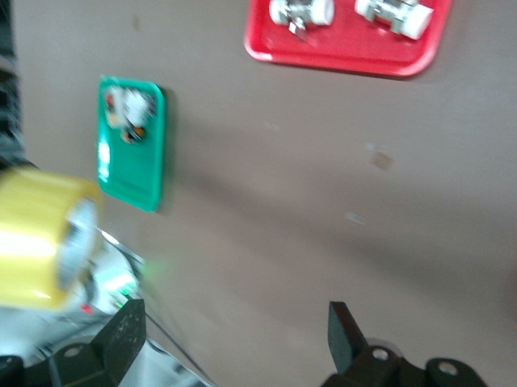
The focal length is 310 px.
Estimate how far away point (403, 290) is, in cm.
54.4
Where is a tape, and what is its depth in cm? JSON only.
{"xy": [49, 210], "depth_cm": 25.4}
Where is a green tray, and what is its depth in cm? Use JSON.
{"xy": [130, 168], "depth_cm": 89.1}
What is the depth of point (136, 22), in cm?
79.3
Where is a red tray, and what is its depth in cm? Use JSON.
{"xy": [356, 44], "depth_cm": 51.3}
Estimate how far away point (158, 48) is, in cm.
76.9
